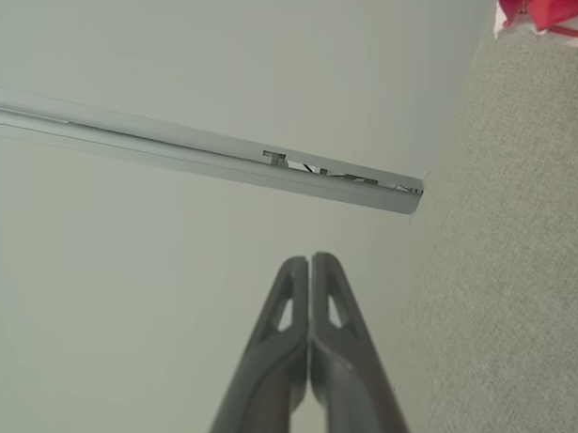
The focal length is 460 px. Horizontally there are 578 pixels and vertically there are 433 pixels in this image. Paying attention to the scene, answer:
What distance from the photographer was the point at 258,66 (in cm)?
67.1

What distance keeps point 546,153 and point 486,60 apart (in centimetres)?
13.8

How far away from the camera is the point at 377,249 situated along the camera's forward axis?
786 millimetres

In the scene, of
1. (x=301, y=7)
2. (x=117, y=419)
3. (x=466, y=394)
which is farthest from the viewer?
(x=117, y=419)

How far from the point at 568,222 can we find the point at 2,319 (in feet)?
3.013

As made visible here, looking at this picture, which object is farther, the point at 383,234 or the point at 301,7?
the point at 383,234

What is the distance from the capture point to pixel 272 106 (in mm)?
694

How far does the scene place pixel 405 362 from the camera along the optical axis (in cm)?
36.2

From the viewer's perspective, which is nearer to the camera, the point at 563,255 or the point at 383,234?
the point at 563,255

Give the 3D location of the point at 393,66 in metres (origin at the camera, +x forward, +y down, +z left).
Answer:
(0.668, -0.216, -0.150)

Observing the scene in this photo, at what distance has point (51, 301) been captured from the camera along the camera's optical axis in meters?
0.823

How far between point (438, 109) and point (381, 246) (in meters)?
0.241

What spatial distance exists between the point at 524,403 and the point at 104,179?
682mm

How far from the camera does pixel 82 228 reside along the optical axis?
0.771 metres

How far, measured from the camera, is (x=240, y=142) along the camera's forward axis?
0.714 metres

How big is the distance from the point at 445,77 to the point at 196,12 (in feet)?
1.196

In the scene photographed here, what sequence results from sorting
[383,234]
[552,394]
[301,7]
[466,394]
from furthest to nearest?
[383,234] > [301,7] > [466,394] > [552,394]

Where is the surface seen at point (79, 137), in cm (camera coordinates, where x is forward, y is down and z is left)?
(70.6, -11.8, 31.4)

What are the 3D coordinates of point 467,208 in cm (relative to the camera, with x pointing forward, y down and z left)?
(30.8, -0.5, -12.0)

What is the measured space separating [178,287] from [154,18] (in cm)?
43.1

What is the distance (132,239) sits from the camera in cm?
77.8

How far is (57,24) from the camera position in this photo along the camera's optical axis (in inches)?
25.60

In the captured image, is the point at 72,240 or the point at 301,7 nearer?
the point at 301,7
